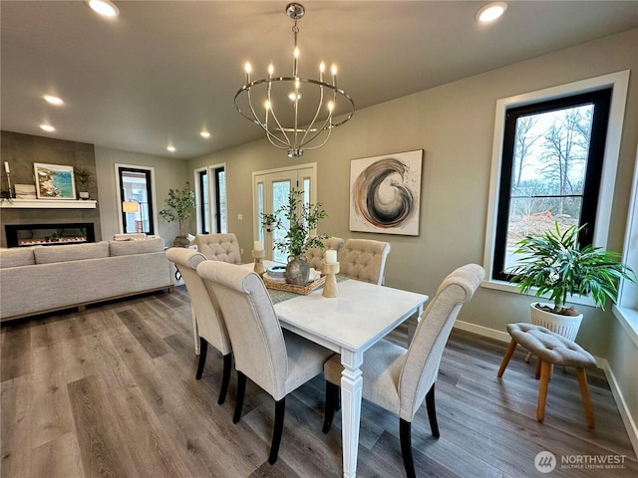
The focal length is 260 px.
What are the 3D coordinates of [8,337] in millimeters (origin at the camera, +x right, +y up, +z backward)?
(-3197, -1011, -2639)

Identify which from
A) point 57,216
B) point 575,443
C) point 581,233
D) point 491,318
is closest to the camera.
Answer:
point 575,443

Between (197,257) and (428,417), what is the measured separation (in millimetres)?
1764

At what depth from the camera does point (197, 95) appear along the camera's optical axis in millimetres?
3004

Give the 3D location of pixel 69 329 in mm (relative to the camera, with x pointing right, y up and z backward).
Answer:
(-2748, -993, -2820)

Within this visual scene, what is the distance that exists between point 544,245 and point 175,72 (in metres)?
3.65

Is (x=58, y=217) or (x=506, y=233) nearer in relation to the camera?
(x=506, y=233)

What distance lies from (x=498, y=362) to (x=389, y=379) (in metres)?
1.58

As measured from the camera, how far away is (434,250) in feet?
9.60

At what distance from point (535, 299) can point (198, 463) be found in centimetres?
292

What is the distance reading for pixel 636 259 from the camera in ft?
6.17

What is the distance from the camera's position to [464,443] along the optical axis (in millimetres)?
1467

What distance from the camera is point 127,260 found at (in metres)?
3.51

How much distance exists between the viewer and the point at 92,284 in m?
3.29

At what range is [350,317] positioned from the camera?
1.44m

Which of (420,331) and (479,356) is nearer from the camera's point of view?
(420,331)

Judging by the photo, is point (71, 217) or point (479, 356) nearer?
point (479, 356)

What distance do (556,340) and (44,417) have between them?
341 cm

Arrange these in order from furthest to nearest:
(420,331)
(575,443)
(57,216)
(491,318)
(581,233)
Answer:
(57,216), (491,318), (581,233), (575,443), (420,331)

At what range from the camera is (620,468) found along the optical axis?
1332 millimetres

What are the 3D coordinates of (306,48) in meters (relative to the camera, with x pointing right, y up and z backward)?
(-0.10, 1.58, -2.12)

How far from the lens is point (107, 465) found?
1344 mm

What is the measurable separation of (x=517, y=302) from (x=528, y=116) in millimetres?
1762
